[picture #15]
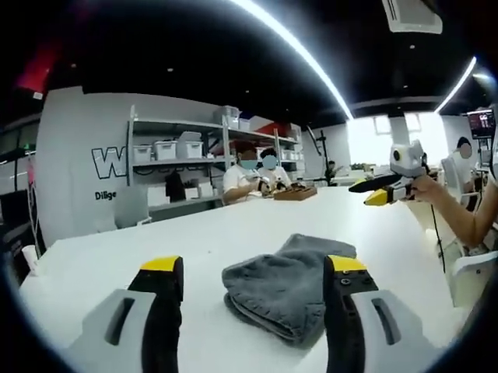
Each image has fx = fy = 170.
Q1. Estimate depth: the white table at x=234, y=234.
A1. around 59.2 cm

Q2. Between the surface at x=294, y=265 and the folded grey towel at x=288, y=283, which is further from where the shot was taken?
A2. the surface at x=294, y=265

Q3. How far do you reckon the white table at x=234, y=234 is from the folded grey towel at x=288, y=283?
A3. around 40.0 cm

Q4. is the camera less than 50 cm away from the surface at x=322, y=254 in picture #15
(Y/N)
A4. Y

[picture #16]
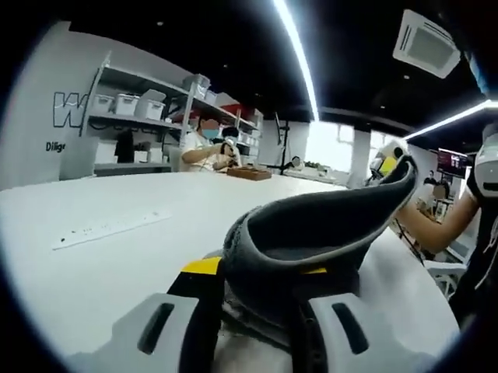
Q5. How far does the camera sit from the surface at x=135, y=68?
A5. around 156.2 cm

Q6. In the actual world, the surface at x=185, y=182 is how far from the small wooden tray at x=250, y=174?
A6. around 51.4 cm

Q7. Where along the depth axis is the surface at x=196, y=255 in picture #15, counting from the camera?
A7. around 42.4 cm

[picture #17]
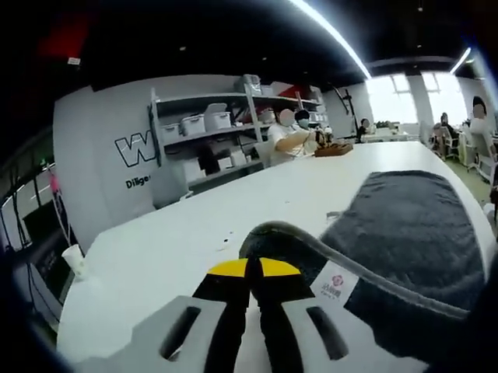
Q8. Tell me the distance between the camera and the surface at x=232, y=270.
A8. around 8.6 cm

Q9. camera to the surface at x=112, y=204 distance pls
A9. around 167.0 cm

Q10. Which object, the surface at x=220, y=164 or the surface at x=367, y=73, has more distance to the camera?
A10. the surface at x=367, y=73

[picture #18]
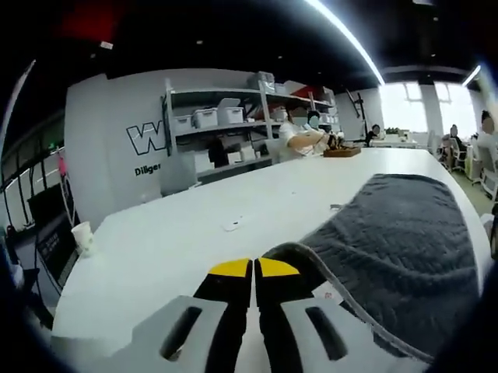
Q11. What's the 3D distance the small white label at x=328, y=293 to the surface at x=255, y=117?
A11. around 316.1 cm

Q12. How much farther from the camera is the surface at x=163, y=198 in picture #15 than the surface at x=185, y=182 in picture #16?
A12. 128.3 cm

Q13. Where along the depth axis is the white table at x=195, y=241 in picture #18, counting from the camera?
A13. around 31.9 cm

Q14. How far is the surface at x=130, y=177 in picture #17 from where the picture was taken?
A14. around 187.6 cm

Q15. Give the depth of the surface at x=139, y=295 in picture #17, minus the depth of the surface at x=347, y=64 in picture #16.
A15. -191.0 cm

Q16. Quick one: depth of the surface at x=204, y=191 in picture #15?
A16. around 254.0 cm

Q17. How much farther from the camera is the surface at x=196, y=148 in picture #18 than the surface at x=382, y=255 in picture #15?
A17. 220.3 cm

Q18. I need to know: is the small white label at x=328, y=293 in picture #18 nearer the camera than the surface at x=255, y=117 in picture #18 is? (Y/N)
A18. Y

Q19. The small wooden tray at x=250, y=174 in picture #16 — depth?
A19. around 114.3 cm

